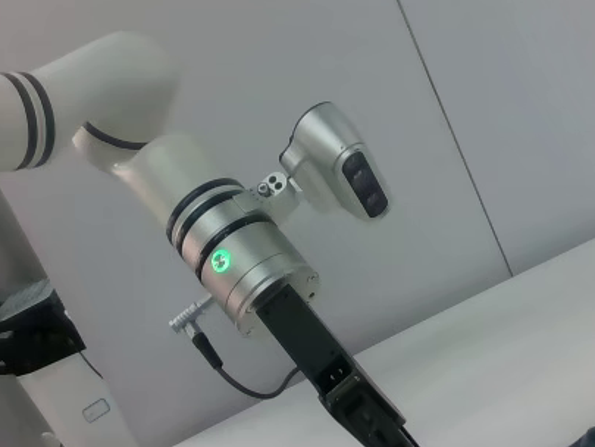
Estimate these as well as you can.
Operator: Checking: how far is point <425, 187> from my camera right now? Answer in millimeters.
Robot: 856 millimeters from the camera.
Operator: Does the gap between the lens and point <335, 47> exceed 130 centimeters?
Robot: no
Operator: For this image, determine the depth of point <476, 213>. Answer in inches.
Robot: 34.1 inches from the camera.
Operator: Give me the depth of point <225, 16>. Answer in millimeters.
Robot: Maybe 809 millimeters.
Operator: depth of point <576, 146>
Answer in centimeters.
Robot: It's roughly 87.1 centimeters from the lens.
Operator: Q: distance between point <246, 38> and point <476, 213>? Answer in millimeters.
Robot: They're about 277 millimeters apart.
